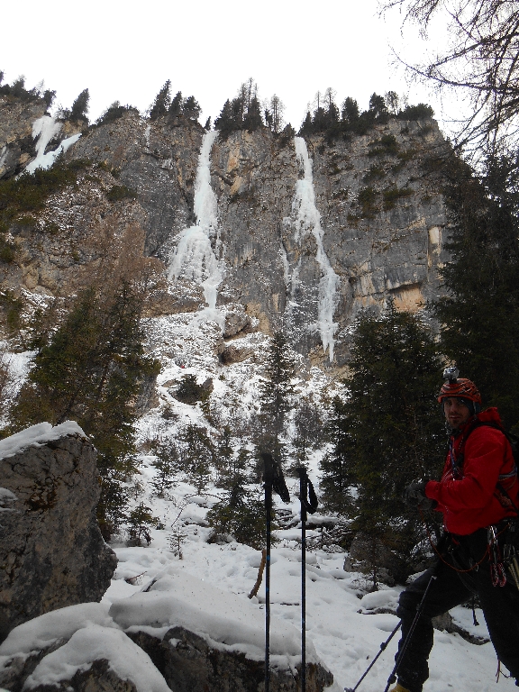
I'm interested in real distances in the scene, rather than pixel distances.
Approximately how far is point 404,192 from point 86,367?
3982cm

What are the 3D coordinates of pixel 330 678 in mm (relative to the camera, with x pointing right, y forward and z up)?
(493, 2504, -2313)

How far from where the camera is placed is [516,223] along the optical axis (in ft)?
14.8

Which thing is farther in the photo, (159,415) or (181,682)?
(159,415)

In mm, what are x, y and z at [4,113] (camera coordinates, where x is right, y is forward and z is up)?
(-33890, 47688, 30782)

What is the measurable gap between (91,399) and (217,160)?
47.5 m

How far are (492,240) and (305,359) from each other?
31326mm

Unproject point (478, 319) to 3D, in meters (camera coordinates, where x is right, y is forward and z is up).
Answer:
(3.98, 6.55, 0.48)

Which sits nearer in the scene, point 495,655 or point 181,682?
point 181,682

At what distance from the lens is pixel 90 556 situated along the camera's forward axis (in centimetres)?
296

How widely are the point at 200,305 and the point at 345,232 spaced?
18736 millimetres

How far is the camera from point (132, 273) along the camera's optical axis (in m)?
30.7

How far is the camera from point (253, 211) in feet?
146

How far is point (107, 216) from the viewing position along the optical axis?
36.8m

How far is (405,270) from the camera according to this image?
36.8m

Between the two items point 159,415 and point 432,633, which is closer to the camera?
point 432,633

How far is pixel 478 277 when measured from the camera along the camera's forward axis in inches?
275

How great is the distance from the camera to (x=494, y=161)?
2.65 m

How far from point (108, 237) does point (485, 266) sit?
36.0 metres

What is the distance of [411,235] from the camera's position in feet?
125

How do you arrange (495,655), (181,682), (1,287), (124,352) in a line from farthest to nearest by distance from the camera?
(1,287)
(124,352)
(495,655)
(181,682)

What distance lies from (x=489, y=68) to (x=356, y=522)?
598 cm

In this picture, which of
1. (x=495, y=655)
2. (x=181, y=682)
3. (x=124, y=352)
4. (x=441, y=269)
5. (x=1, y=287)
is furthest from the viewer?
(x=1, y=287)
